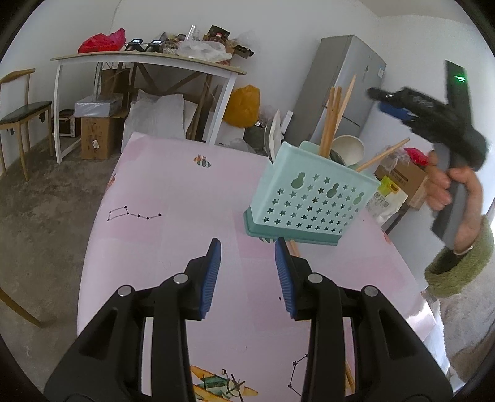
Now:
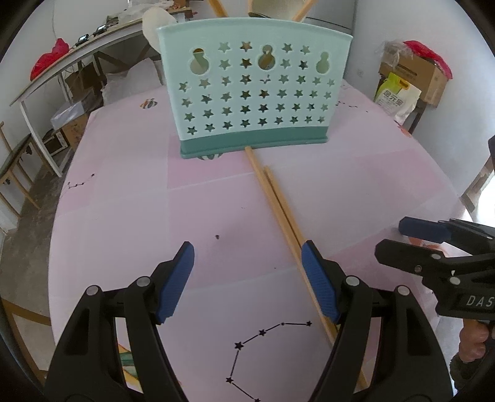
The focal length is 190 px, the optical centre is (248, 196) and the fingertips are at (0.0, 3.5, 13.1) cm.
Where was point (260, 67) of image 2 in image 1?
[326, 195]
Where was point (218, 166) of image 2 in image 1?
[274, 249]
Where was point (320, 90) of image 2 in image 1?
[348, 214]
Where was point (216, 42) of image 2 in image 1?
[314, 173]
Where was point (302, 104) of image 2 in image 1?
[334, 221]
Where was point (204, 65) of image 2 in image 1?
[300, 184]
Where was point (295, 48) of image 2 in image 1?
[349, 188]
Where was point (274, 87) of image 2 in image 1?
[326, 208]
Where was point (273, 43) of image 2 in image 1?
[340, 183]
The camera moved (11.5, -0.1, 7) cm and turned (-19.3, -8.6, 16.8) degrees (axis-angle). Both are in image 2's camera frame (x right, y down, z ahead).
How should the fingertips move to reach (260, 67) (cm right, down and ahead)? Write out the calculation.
Same point in image 1: (326, 195)
Lens distortion: large, but it mostly cancels out here
Corrected for the turn = (326, 195) rotated by (19.3, 8.6, -16.8) degrees = (356, 94)
Disparity in x = 356 - 260 = 96 px
Pixels from centre = 356 - 248 = 108 px
Depth = (focal length · move right - pixels from centre · move ahead) / disparity = (190 · 11.5 - 108 · 7) / 96 = (2185 - 756) / 96 = 1429 / 96 = 14.9 cm
Right of the camera ≈ 1.2 cm
Down from the camera ≈ -12.2 cm
From the fingertips = (right, down, depth) - fingertips = (1.2, -12.2, 14.9) - (0.0, 3.5, 13.1) = (1.2, -15.7, 1.8) cm
Between the fingers? no
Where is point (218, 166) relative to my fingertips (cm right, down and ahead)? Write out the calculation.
Same point in image 1: (274, 249)
Lens distortion: small
Corrected for the turn = (274, 249) rotated by (19.3, 8.6, -16.8) degrees = (308, 171)
Disparity in x = 308 - 218 = 90 px
Pixels from centre = 308 - 248 = 60 px
Depth = (focal length · move right - pixels from centre · move ahead) / disparity = (190 · 11.5 - 60 · 7) / 90 = (2185 - 420) / 90 = 1765 / 90 = 19.6 cm
Right of the camera = (x - centre x) · depth / focal length = (218 - 248) · 19.6 / 190 = -3.1 cm
Down from the camera = (y - centre y) · depth / focal length = (166 - 196) · 19.6 / 190 = -3.1 cm
From the fingertips = (right, down, depth) - fingertips = (-3.1, -3.1, 19.6) - (0.0, 3.5, 13.1) = (-3.1, -6.6, 6.5) cm
Between the fingers? no
